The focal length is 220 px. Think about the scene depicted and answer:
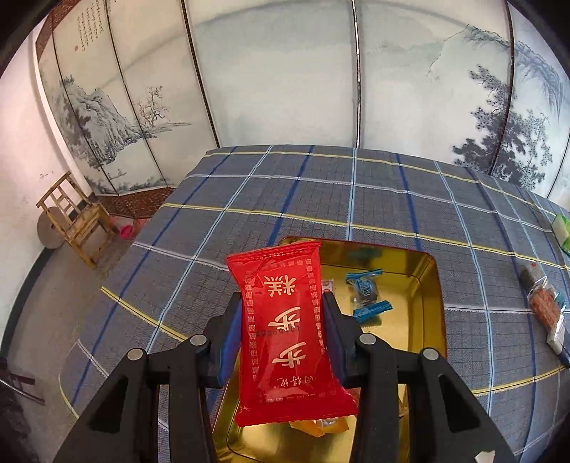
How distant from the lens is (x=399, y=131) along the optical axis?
0.530m

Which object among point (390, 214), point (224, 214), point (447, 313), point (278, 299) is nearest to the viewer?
point (278, 299)

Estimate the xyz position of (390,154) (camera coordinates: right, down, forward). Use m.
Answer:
(0.256, -0.208, 0.449)

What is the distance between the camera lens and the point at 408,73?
386 mm

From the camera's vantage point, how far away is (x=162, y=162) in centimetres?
95.8

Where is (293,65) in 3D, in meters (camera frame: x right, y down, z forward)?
(0.027, -0.497, 0.470)

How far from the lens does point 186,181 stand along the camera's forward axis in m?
0.471

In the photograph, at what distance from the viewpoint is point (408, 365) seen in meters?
0.063

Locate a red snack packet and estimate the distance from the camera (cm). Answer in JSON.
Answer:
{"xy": [285, 334], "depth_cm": 10.3}

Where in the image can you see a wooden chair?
[75,217]

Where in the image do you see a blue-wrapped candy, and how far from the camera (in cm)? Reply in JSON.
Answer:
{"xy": [365, 290], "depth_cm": 21.5}

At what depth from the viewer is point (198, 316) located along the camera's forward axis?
0.788ft

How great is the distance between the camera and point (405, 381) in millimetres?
60

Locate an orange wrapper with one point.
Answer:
(320,425)

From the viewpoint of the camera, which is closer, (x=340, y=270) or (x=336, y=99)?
(x=340, y=270)

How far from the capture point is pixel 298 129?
63.0 centimetres

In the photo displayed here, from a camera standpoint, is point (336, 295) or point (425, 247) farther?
point (425, 247)

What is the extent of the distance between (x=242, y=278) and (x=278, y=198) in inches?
10.58

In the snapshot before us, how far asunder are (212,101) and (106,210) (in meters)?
1.423

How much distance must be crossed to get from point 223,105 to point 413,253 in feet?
2.329

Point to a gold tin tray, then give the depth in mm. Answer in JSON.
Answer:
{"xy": [433, 285], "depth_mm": 189}

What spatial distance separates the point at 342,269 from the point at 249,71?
24.56 inches
